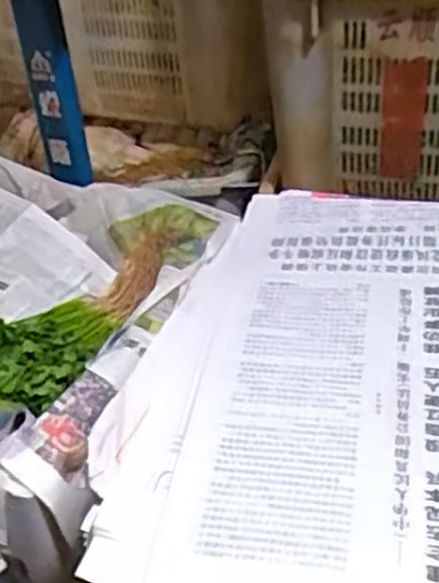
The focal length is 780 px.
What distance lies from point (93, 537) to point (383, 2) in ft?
2.70

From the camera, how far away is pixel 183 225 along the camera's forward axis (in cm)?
87.6

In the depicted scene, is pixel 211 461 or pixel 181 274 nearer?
pixel 211 461

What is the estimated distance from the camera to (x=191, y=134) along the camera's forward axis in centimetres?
140.7

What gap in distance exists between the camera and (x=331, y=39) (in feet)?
3.38

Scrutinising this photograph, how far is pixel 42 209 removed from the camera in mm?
977

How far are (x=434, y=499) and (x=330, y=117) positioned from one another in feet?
2.71

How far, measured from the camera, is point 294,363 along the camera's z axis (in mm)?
385

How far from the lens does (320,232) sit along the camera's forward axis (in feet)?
1.55

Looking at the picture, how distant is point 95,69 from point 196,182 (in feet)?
1.02

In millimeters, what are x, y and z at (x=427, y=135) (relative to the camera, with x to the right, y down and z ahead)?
(293, -220, 1094)

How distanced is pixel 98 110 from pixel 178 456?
122.4 cm

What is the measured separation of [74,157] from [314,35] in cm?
36.2

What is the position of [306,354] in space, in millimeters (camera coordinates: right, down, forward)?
(44, 32, 388)

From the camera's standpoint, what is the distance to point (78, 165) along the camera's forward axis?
1.06 m

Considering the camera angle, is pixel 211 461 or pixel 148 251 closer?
pixel 211 461

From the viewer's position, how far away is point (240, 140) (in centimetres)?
136.0

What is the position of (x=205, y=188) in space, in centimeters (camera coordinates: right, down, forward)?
(-2.3, -17.2, 130.0)

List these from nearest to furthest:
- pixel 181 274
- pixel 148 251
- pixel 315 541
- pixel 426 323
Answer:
1. pixel 315 541
2. pixel 426 323
3. pixel 181 274
4. pixel 148 251

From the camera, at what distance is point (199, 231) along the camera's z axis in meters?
0.87

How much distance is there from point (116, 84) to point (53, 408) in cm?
88.9

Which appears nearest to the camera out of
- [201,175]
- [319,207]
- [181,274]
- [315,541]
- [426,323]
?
[315,541]

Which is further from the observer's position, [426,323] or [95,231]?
[95,231]
